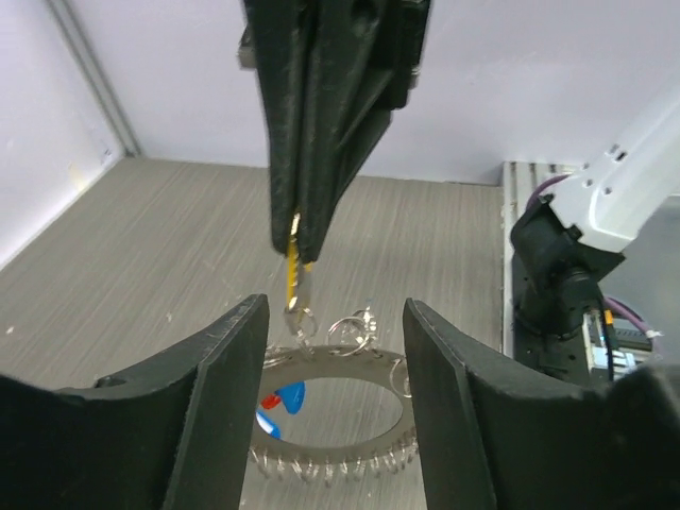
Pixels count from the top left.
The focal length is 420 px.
* **fingertip-to-yellow tag seen at [291, 266] lateral offset:** left: 1.6 centimetres
* **gripper advance to level with the yellow tag seen at [291, 266]:** 1.3 centimetres
